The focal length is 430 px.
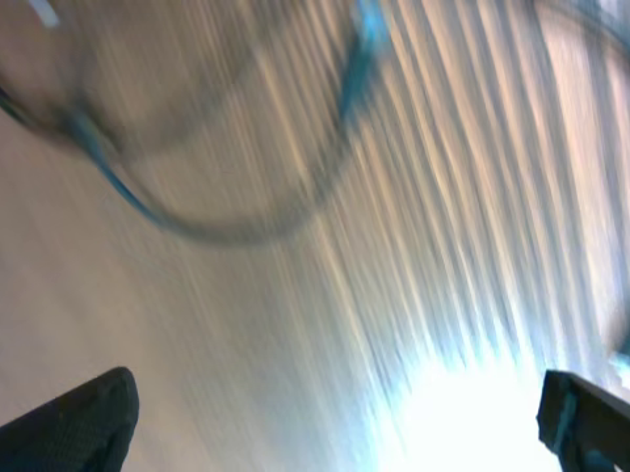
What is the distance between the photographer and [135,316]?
25.9 centimetres

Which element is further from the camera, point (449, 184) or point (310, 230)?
point (310, 230)

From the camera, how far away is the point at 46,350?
295 mm

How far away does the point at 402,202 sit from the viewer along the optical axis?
186mm

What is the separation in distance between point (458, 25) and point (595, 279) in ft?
0.384

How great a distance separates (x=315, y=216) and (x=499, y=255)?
0.084m

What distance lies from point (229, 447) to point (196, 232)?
141mm

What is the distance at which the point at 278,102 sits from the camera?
19.0cm

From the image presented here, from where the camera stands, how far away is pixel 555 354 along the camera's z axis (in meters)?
0.184

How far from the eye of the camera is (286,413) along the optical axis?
0.803ft

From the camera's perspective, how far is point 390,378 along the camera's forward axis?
216 mm

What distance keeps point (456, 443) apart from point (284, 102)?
19.0cm

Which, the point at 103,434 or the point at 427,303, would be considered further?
the point at 427,303

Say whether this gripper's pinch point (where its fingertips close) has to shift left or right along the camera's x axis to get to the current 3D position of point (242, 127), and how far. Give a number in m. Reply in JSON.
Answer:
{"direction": "left", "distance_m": 0.040}

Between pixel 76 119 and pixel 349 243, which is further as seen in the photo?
pixel 76 119

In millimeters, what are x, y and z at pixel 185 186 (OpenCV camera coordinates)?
(-65, -25, 219)

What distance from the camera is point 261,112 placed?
0.637 feet

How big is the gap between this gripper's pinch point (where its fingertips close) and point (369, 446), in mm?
163

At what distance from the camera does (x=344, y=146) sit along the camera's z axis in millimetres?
186

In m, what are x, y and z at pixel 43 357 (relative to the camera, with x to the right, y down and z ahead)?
(-0.182, 0.082, 0.298)

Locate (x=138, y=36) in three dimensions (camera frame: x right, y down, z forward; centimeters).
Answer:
(-8.2, -9.3, 20.2)

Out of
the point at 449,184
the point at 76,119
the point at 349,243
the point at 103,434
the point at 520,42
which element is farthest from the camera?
the point at 76,119

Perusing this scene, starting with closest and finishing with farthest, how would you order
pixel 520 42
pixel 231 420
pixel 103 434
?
pixel 103 434, pixel 520 42, pixel 231 420

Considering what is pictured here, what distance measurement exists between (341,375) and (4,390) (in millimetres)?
263

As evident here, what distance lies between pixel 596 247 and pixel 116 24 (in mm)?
235

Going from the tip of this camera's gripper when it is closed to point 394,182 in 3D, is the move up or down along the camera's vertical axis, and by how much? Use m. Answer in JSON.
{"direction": "up", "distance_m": 0.058}

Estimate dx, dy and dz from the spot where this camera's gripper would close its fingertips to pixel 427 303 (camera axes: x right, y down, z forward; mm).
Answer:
(46, -3, 102)
